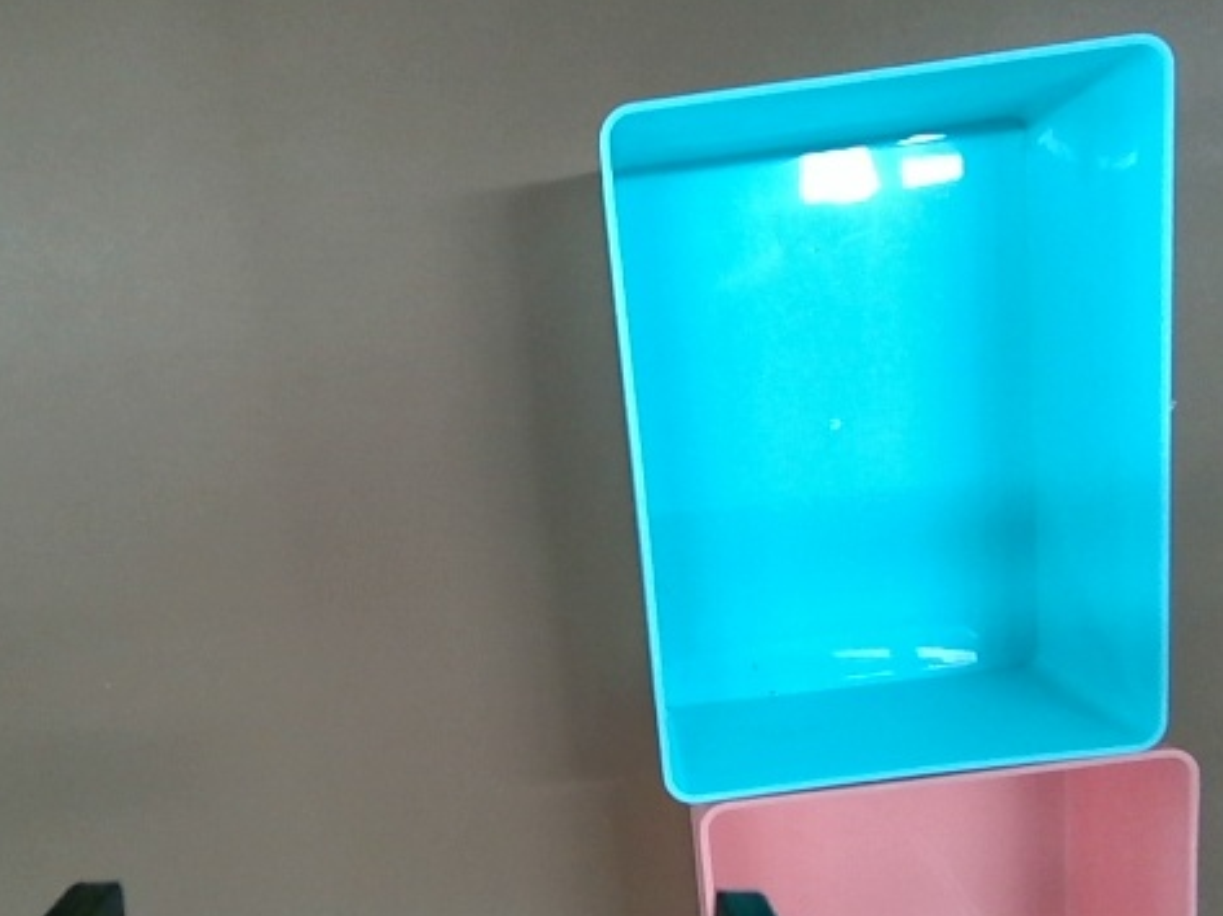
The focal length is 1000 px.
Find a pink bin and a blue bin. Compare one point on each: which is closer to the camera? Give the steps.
Pink bin: at (1009, 912), depth ≈ 60.3 cm
Blue bin: at (893, 278), depth ≈ 53.2 cm
Depths: 53.2 < 60.3
Closer: blue bin
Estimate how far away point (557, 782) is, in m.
0.590
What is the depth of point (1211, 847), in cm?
59.2
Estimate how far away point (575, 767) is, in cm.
58.8
